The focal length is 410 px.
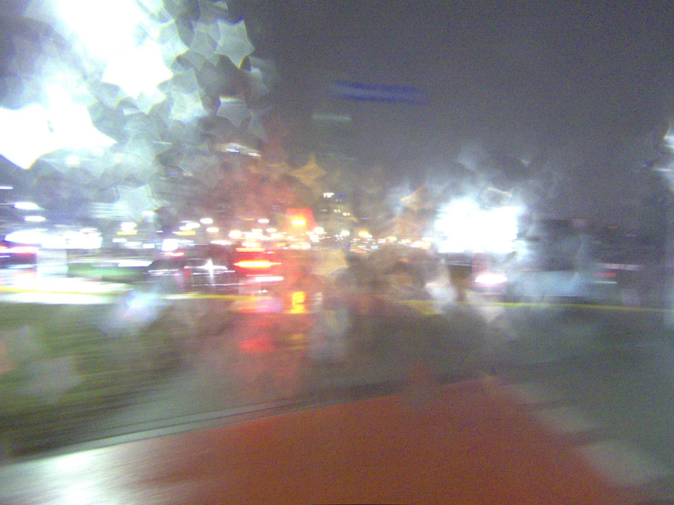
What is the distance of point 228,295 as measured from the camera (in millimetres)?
11971

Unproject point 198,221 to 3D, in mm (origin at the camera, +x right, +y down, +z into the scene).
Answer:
(-13381, -2880, 41330)

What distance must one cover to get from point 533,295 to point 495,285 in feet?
4.10

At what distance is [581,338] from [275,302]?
6.47 meters

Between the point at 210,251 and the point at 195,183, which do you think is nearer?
the point at 210,251

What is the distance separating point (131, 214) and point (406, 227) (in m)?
26.8

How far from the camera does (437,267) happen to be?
18.4 metres

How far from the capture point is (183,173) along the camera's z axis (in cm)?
1863

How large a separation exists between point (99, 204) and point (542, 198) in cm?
3289

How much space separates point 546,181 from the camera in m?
18.3

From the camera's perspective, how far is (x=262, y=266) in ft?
42.7

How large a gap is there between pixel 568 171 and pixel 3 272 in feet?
101

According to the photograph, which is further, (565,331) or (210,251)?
(210,251)

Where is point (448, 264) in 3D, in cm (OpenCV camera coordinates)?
(486, 48, 1774)

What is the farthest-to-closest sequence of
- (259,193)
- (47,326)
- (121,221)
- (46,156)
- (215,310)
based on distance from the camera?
(259,193), (121,221), (46,156), (215,310), (47,326)

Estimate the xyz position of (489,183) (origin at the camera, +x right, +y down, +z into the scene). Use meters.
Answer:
(3.79, -1.65, 10.08)

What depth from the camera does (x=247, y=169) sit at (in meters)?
56.1

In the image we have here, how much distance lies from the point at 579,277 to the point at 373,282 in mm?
7211

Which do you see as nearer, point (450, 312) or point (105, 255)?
point (450, 312)

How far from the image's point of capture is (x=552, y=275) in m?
12.2

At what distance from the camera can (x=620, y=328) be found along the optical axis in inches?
253

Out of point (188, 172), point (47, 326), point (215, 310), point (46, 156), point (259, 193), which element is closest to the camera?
point (47, 326)

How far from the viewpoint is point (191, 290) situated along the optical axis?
12.4m
